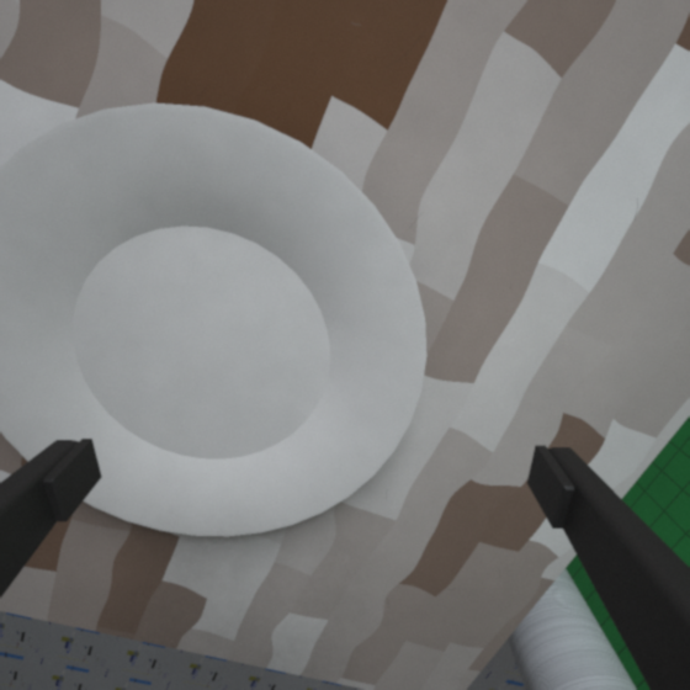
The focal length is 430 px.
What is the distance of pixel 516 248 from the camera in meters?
0.22

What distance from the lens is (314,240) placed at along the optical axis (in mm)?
202

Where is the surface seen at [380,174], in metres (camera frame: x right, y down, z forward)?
(0.017, -0.080, 0.201)

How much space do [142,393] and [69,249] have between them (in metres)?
0.08

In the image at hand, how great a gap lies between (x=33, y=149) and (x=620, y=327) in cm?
29.7

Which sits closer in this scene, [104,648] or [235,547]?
[235,547]

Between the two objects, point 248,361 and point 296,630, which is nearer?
point 248,361

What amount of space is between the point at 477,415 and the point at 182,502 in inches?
7.25

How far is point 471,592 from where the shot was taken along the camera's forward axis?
1.026ft

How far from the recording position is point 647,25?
0.598 feet

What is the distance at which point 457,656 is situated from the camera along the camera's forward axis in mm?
341

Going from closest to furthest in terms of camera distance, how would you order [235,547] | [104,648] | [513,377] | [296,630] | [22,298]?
[22,298], [513,377], [235,547], [296,630], [104,648]

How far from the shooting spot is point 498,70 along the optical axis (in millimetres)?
187

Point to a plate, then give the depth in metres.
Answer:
(202, 318), 0.222 metres

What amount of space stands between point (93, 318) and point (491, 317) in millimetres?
209

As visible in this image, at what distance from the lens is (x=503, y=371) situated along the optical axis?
0.800 feet

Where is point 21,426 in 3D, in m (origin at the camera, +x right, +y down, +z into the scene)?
(-0.176, 0.044, 0.232)

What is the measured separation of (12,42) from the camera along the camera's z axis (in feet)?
0.58
